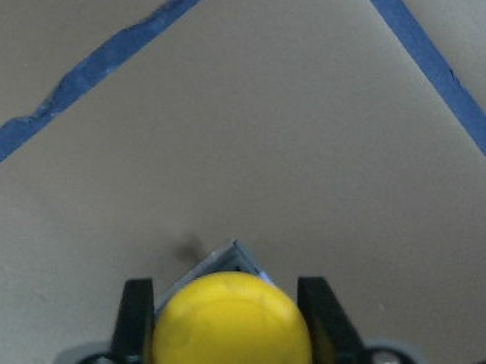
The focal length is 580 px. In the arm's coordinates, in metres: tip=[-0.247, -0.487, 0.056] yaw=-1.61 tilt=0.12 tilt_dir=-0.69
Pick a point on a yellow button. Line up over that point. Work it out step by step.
Yellow button: at (229, 354)
Going straight down, the gripper lands at: (224, 313)
Offset right in the image ≈ -0.002 m
Offset up in the image ≈ 0.001 m
Image right, in the arm's axes = (cos(yaw), sin(yaw)) = (cos(-1.61), sin(-1.61)) = (-0.039, -0.999)
Image up, in the arm's axes = (-sin(yaw), cos(yaw)) = (0.999, -0.039)
Move = offset right · image right + offset up · image up = -0.002 · (-0.039, -0.999) + 0.001 · (0.999, -0.039) = (0.001, 0.002) m
Goal = tip + move = (-0.247, -0.487) + (0.001, 0.002) = (-0.246, -0.485) m
Distance to move = √(0.001² + 0.002²) = 0.002 m
Lined up before moving (within 0.02 m)? 0.002 < 0.02, so yes
